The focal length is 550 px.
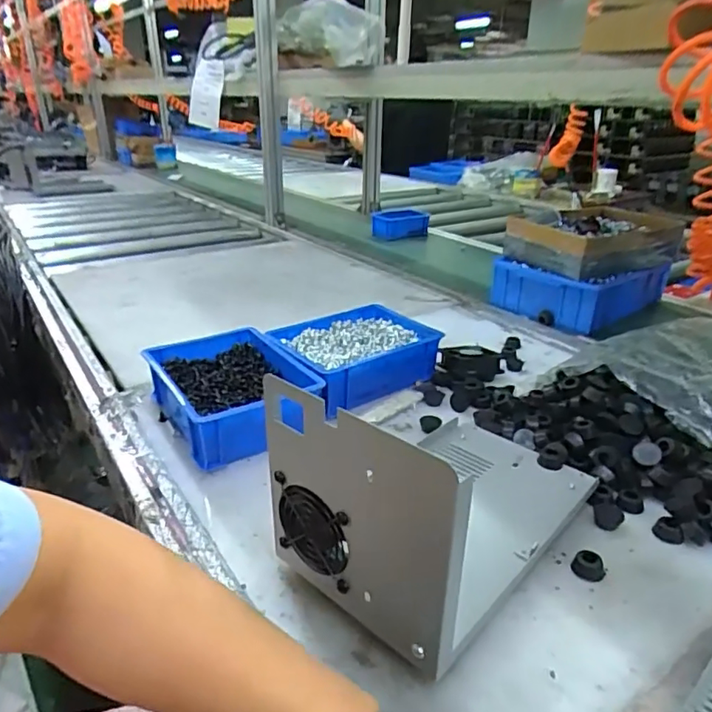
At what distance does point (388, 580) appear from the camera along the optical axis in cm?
34.6

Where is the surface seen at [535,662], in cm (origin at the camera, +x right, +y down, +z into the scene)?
(12.1, 20.7, 36.9)

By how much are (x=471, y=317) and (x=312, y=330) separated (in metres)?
0.354

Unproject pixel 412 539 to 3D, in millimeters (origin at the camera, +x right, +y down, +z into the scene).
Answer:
(33, 106, 317)

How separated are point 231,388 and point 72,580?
14.70 inches

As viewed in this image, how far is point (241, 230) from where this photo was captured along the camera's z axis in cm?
167.8

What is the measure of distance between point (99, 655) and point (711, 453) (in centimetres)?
52.8

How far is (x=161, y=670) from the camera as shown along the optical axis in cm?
27.6

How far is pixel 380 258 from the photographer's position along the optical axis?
52.62 inches

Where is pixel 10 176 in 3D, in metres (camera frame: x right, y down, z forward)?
(-1.227, -0.636, 1.948)

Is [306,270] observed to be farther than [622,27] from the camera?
Yes

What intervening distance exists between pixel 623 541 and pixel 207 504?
1.217 ft

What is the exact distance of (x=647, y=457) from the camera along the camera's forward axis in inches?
20.54

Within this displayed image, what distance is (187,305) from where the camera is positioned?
1022mm

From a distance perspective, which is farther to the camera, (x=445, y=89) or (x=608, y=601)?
(x=445, y=89)

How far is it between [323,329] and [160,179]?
193.1 centimetres

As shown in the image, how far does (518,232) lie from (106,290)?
791 mm

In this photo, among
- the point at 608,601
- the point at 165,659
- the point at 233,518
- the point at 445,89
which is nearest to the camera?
the point at 165,659

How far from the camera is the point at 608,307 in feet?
2.976

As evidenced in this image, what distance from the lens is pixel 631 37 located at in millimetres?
751

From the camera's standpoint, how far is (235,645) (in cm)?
27.5

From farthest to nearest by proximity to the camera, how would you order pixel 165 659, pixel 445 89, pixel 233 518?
pixel 445 89 → pixel 233 518 → pixel 165 659

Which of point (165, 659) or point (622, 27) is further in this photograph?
point (622, 27)
